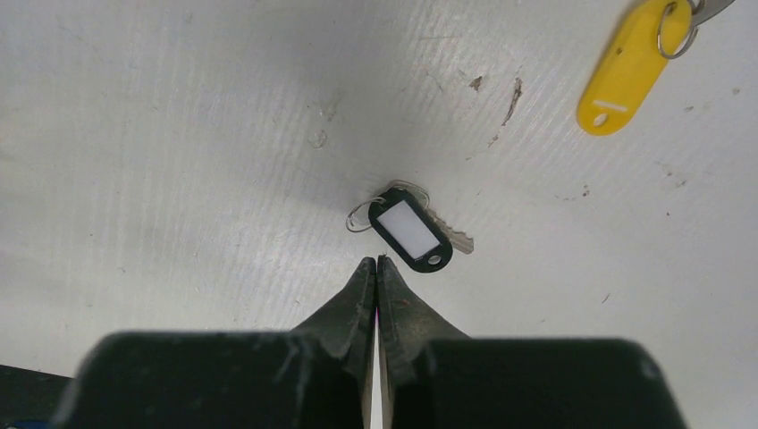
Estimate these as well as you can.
If someone at the camera is told to take the leftmost of the two, which do they pick, the yellow tag seen at column 633, row 64 or the black plastic key tag seen at column 401, row 221? The black plastic key tag
Counting pixel columns from the left edge, does the yellow tag seen at column 633, row 64 sit in a higher-numbered column than the black plastic key tag seen at column 401, row 221? Yes
